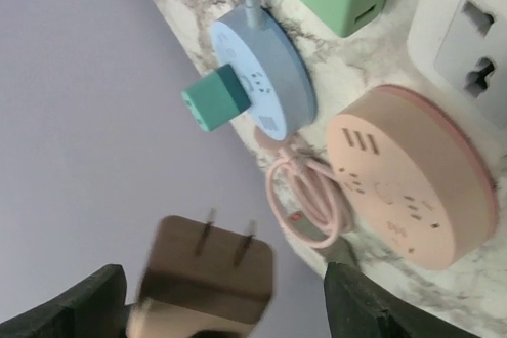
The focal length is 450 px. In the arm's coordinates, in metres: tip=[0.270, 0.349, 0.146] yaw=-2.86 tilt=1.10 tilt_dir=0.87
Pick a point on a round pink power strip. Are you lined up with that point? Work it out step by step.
Round pink power strip: at (411, 172)
Where the gripper would land if it went straight down: (226, 271)
Error right in the picture ~ 0.004 m
Error up in the picture ~ -0.056 m, after correcting for the viewing angle (in raw pixels, the point is above the landing spot)
Picture right, in the arm's axes = (cos(yaw), sin(yaw)) = (cos(-2.86), sin(-2.86)) = (-0.961, -0.278)
Picture up, in the arm's axes = (-sin(yaw), cos(yaw)) = (0.278, -0.961)
Move = error right * picture right + error up * picture up = 0.004 * (-0.961, -0.278) + (-0.056) * (0.278, -0.961) = (-0.019, 0.053) m
Target = tip + move = (0.270, 0.349) + (-0.019, 0.053) = (0.251, 0.402) m
Length of the move = sqrt((-0.019)**2 + 0.053**2) = 0.056 m
Lined up (within 0.02 m)? 0.056 >= 0.02, so no
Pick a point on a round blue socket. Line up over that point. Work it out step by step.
Round blue socket: at (257, 49)
Where the gripper would land if it went straight down: (226, 271)
Error right in the picture ~ -0.128 m, after correcting for the viewing angle (in raw pixels, the point is right of the landing spot)
Error up in the picture ~ -0.133 m, after correcting for the viewing angle (in raw pixels, the point is above the landing spot)
Picture right, in the arm's axes = (cos(yaw), sin(yaw)) = (cos(-2.86), sin(-2.86)) = (-0.961, -0.278)
Picture up, in the arm's axes = (-sin(yaw), cos(yaw)) = (0.278, -0.961)
Move = error right * picture right + error up * picture up = -0.128 * (-0.961, -0.278) + (-0.133) * (0.278, -0.961) = (0.086, 0.163) m
Target = tip + move = (0.270, 0.349) + (0.086, 0.163) = (0.356, 0.512) m
Length of the move = sqrt(0.086**2 + 0.163**2) = 0.184 m
Already lined up (within 0.02 m)? 0.184 >= 0.02, so no
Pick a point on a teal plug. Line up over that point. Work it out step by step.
Teal plug: at (215, 96)
Where the gripper would land if it went straight down: (226, 271)
Error right in the picture ~ -0.140 m
Error up in the picture ~ -0.198 m, after correcting for the viewing angle (in raw pixels, the point is above the landing spot)
Picture right, in the arm's axes = (cos(yaw), sin(yaw)) = (cos(-2.86), sin(-2.86)) = (-0.961, -0.278)
Picture up, in the arm's axes = (-sin(yaw), cos(yaw)) = (0.278, -0.961)
Move = error right * picture right + error up * picture up = -0.140 * (-0.961, -0.278) + (-0.198) * (0.278, -0.961) = (0.079, 0.229) m
Target = tip + move = (0.270, 0.349) + (0.079, 0.229) = (0.349, 0.578) m
Length of the move = sqrt(0.079**2 + 0.229**2) = 0.242 m
Already lined up (within 0.02 m)? 0.242 >= 0.02, so no
